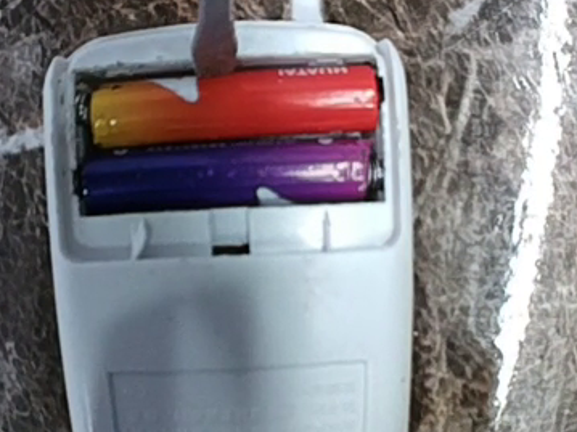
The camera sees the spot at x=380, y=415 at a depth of 3.1 in.
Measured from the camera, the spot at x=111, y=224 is 3.0 in away.
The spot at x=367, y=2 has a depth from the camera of 3.5 in.
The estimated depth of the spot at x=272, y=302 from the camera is 3.0 in.
